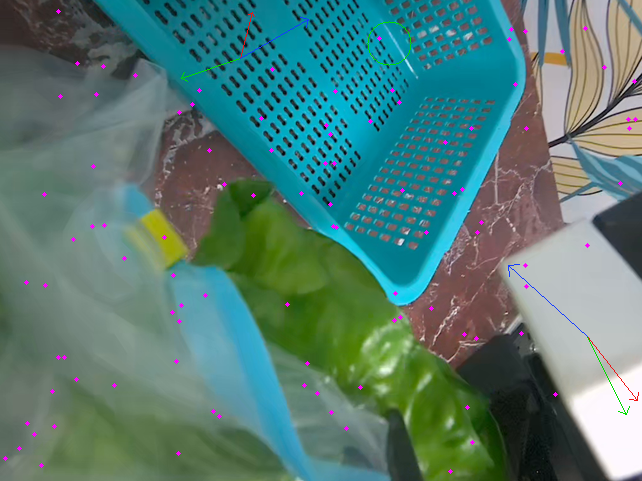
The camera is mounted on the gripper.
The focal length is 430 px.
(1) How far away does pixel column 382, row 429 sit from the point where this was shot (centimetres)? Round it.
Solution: 9cm
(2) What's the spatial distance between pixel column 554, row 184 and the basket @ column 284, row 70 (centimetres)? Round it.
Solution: 49cm
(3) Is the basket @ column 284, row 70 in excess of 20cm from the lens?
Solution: yes
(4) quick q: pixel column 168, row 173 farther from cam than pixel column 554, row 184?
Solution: no
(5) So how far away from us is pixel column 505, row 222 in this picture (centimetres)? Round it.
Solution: 55cm
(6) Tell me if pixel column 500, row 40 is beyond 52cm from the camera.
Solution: no
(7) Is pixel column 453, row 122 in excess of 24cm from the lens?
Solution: yes
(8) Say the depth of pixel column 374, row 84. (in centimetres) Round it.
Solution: 41cm
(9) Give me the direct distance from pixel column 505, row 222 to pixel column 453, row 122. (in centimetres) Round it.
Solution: 22cm
